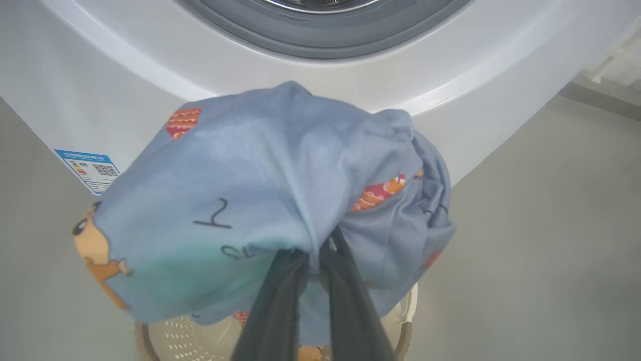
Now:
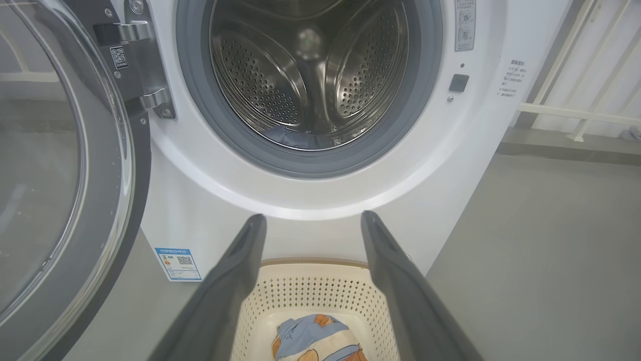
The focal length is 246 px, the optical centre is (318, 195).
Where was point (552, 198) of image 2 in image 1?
[557, 141]
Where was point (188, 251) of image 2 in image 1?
[107, 159]
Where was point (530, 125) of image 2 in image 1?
hidden
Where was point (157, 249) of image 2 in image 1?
[59, 153]
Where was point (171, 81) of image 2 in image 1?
out of view
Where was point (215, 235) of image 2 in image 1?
[143, 139]
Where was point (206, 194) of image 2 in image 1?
[110, 65]
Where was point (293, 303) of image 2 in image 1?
hidden
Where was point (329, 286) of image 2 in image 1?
hidden
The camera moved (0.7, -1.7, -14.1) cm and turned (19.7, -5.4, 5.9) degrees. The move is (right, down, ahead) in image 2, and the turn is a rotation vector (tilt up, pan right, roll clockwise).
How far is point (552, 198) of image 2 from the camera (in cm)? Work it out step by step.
Match in image 1: (557, 141)
Lens distortion: too large to triangulate
Depth by eye: about 97.1 cm
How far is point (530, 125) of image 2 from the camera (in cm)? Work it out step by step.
Match in image 1: hidden, so can't triangulate
Depth by eye: about 146.2 cm
